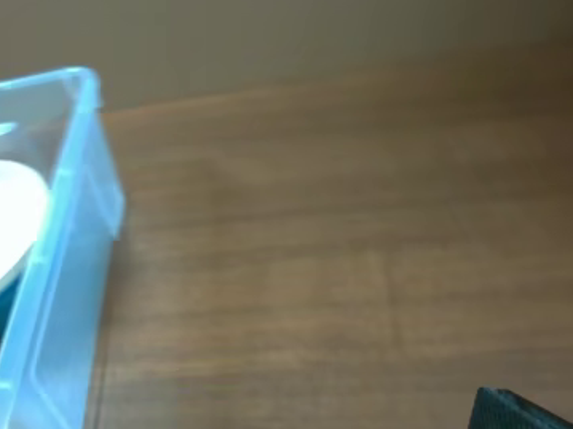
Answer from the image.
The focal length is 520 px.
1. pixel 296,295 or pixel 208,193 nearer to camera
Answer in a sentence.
When pixel 296,295 and pixel 208,193 are compared by distance to the camera, the closer is pixel 296,295.
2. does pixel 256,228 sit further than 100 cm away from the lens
Nope
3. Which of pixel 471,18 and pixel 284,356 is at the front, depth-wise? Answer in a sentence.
Out of pixel 471,18 and pixel 284,356, closest to the camera is pixel 284,356.
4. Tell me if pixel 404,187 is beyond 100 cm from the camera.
Nope
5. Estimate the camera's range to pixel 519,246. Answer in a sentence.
From where the picture was taken, pixel 519,246 is about 42.0 cm away.
